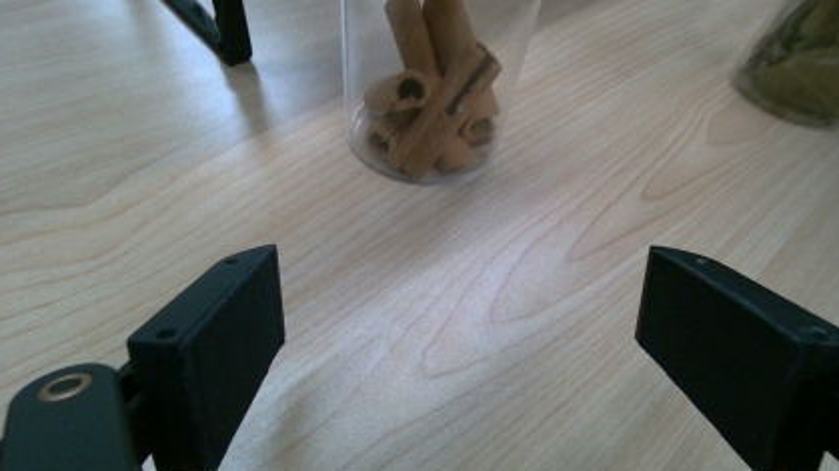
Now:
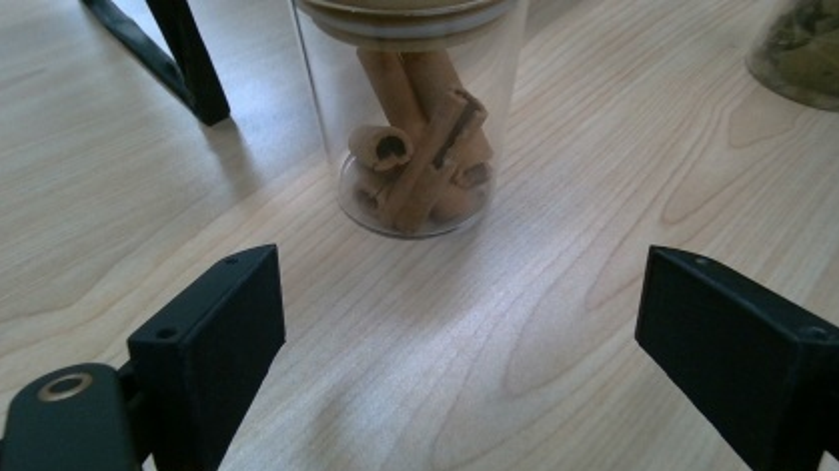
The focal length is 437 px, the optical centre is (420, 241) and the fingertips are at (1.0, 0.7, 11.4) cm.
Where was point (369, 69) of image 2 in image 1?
[393, 19]
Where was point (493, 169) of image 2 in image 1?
[497, 130]
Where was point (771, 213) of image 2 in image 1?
[738, 201]
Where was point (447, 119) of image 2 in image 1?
[465, 68]
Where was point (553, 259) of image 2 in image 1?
[544, 215]
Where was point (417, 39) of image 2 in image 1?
out of view
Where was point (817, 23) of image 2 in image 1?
[795, 44]
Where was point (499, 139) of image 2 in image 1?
[505, 105]
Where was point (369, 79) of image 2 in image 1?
[391, 29]
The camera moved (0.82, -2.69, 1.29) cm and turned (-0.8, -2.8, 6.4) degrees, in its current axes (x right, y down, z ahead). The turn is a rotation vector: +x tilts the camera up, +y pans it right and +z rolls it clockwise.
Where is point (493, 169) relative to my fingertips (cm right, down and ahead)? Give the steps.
In image 1: (497, 130)
Lens distortion: small
Corrected for the turn = (497, 130) rotated by (0.8, 2.8, -6.4) degrees = (506, 113)
Disparity in y = 113 - 169 = -56 px
Pixels from centre = 113 - 241 = -128 px
Depth = (focal length * move down - pixels from centre * move ahead) / disparity = (437 * (-2.69) - (-128) * 1.29) / (-56) = (-1175.53 - (-165.12)) / (-56) = -1010.41 / (-56) = 18.0 cm
Right of the camera = (x - centre x) * depth / focal length = (493 - 420) * 18.0 / 437 = 3.0 cm
Down from the camera = (y - centre y) * depth / focal length = (169 - 241) * 18.0 / 437 = -3.0 cm
From the fingertips = (right, down, depth) - fingertips = (3.0, -3.0, 18.0) - (1.0, 0.7, 11.4) = (2.0, -3.7, 6.6) cm
Would the fingertips close on that exact spot? no
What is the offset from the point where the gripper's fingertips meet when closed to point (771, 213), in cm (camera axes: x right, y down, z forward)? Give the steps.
In image 1: (738, 201)
Lens distortion: small
Corrected for the turn = (738, 201) rotated by (0.8, 2.8, -6.4) degrees = (765, 155)
Disparity in y = 155 - 213 = -58 px
Pixels from centre = 155 - 241 = -86 px
Depth = (focal length * move down - pixels from centre * move ahead) / disparity = (437 * (-2.69) - (-86) * 1.29) / (-58) = (-1175.53 - (-110.94)) / (-58) = -1064.59 / (-58) = 18.4 cm
Right of the camera ≈ 15.0 cm
Down from the camera ≈ -1.2 cm
From the fingertips = (right, down, depth) - fingertips = (15.0, -1.2, 18.4) - (1.0, 0.7, 11.4) = (14.0, -1.9, 7.0) cm
Would the fingertips close on that exact spot? no
